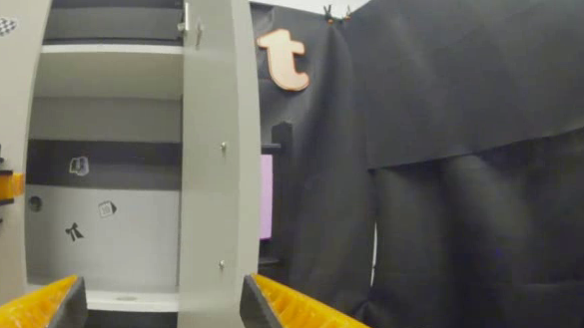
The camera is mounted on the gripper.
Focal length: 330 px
The point at [360, 281] — depth? Use centimeters. Return JSON.
Answer: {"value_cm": 121.6}
What's the camera depth reading for the point at [142, 245]? Use centimeters. Return JSON.
Answer: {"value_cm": 69.8}
Which of these two is further from the camera: the point at [53, 18], the point at [289, 101]? Return JSON.
Answer: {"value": "point at [289, 101]"}
